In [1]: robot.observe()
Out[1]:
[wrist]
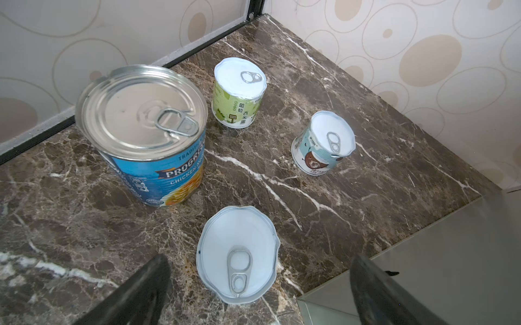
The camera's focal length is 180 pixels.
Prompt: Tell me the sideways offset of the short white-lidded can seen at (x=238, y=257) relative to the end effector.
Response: 0.016 m left.

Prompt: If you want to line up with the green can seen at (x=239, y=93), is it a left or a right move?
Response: Left.

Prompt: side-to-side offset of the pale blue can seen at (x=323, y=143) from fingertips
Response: 0.092 m right.

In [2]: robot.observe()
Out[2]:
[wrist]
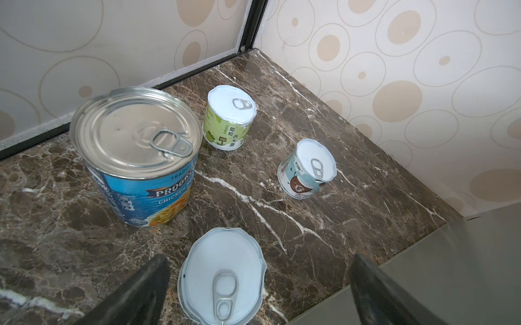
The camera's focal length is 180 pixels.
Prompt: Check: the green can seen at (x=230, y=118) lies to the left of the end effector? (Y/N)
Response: Y.

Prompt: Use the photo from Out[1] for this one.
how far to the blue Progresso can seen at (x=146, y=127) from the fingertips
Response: 0.118 m.

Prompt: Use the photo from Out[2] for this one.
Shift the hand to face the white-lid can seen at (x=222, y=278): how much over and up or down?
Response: 0.029 m left, 0.065 m down.

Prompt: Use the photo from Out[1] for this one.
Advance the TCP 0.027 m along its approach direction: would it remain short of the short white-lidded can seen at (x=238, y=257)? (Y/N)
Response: Y.

